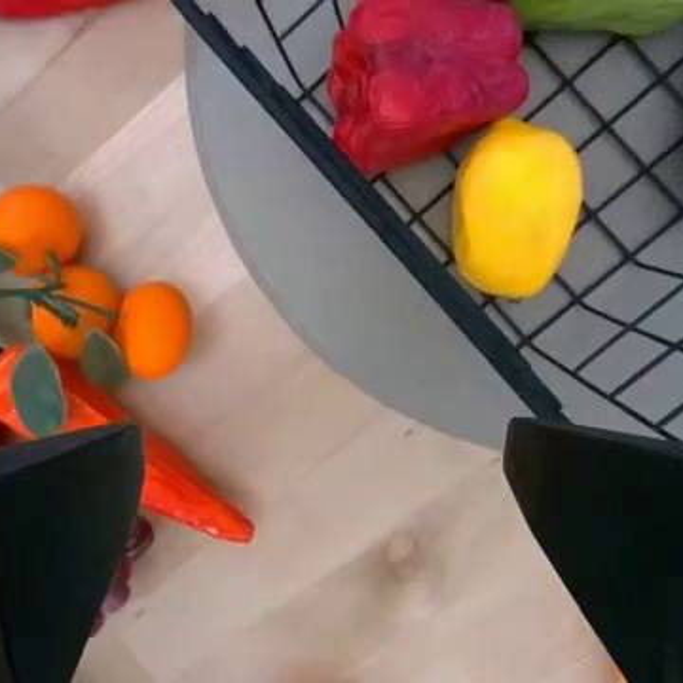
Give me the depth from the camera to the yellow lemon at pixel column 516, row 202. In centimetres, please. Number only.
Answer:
23.5
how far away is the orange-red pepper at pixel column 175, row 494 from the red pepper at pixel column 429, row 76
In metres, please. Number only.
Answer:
0.206
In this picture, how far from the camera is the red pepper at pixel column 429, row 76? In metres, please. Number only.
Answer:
0.222
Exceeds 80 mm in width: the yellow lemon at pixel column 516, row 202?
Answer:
no
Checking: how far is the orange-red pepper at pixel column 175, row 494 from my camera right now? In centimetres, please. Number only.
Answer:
28.7
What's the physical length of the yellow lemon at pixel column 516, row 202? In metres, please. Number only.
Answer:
0.066
